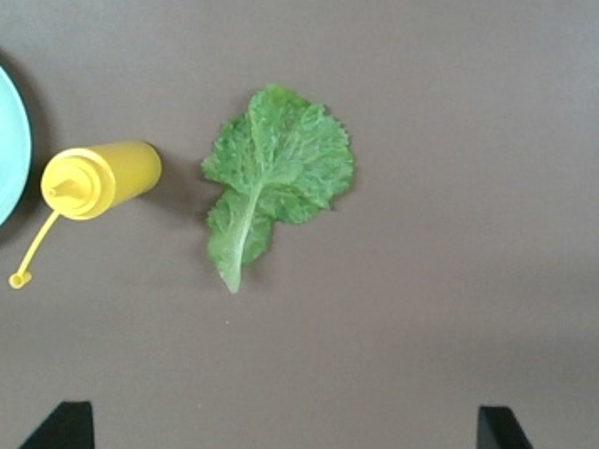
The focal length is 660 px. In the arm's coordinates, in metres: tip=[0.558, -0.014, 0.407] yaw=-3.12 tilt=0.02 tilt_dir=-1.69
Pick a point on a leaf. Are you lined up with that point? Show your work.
Leaf: at (280, 159)
Going straight down, the gripper lands at: (316, 209)
Offset right in the image ≈ -0.029 m
Offset up in the image ≈ 0.045 m
Image right, in the arm's axes = (cos(yaw), sin(yaw)) = (cos(-3.12), sin(-3.12)) = (-1.000, -0.022)
Image up, in the arm's axes = (-sin(yaw), cos(yaw)) = (0.022, -1.000)
Move = offset right × image right + offset up × image up = -0.029 × (-1.000, -0.022) + 0.045 × (0.022, -1.000) = (0.030, -0.044) m
Target = tip + move = (0.558, -0.014) + (0.030, -0.044) = (0.588, -0.058) m
Distance to move = √(0.030² + (-0.044)²) = 0.053 m
Lined up (within 0.02 m)? 0.053 ≥ 0.02, so no
